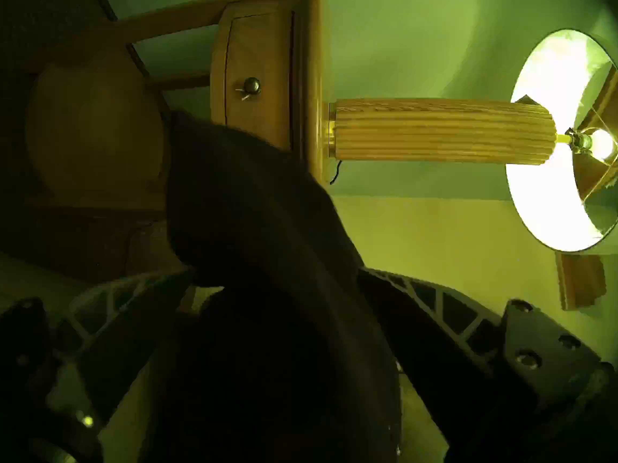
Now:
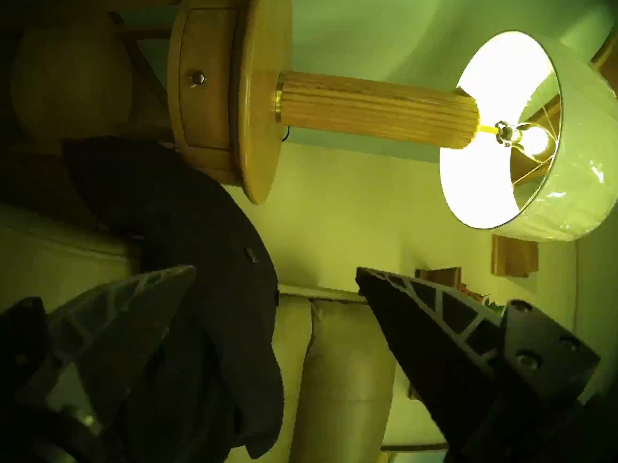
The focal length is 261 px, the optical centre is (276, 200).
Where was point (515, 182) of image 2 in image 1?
[585, 198]
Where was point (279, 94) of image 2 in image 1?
[332, 124]
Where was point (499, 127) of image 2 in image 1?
[570, 134]
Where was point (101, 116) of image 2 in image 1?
[131, 169]
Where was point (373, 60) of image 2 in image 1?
[414, 91]
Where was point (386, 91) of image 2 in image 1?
[456, 106]
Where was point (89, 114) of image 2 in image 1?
[117, 166]
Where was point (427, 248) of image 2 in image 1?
[496, 293]
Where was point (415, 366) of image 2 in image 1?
on the gripper
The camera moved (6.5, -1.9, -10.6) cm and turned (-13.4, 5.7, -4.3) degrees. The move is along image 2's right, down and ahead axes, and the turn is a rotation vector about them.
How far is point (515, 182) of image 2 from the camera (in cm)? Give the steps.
Same point in image 1: (585, 198)
Lens distortion: too large to triangulate
Depth ≈ 69.1 cm
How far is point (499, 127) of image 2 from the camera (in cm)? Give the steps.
Same point in image 1: (570, 134)
Lens distortion: too large to triangulate
Depth ≈ 52.4 cm
